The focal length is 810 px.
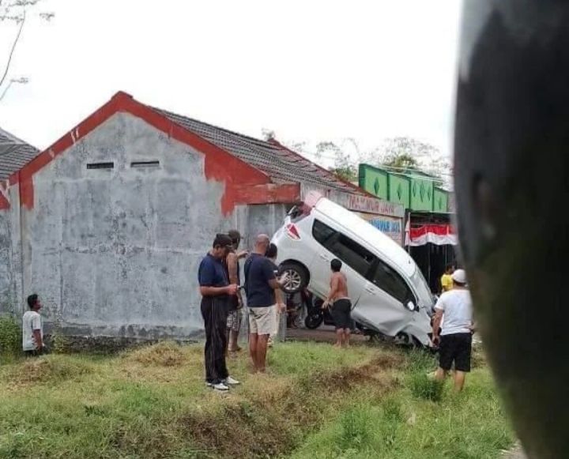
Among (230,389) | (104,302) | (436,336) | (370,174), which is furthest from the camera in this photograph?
(370,174)

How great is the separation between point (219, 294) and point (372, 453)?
237 centimetres

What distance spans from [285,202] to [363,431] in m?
6.33

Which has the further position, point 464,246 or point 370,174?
point 370,174

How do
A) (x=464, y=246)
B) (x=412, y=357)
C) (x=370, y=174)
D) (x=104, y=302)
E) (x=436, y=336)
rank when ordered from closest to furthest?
(x=464, y=246) < (x=436, y=336) < (x=412, y=357) < (x=104, y=302) < (x=370, y=174)

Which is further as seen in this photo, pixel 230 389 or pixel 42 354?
pixel 42 354

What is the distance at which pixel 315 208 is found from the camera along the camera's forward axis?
42.7 ft

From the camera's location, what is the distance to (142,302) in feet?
45.8

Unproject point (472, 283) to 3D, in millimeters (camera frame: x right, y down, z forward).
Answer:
(175, 50, 756)

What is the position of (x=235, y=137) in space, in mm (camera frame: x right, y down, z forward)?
(-1046, -1972, 17422)

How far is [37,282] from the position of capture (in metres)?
14.8

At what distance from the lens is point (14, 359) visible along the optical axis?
12680mm

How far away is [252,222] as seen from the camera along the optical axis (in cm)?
1320

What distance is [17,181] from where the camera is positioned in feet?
48.6

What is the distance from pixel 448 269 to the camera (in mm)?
16719

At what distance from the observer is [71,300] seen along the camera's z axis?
1454cm

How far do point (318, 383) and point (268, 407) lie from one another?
1.25 metres

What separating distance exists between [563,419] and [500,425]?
22.1 ft

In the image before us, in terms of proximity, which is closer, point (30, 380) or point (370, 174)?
point (30, 380)

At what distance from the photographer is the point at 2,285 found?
49.3 ft

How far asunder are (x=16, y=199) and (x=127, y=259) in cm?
256

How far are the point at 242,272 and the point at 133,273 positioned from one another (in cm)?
227

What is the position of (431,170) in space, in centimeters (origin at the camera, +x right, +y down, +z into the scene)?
(597, -240, 3281)
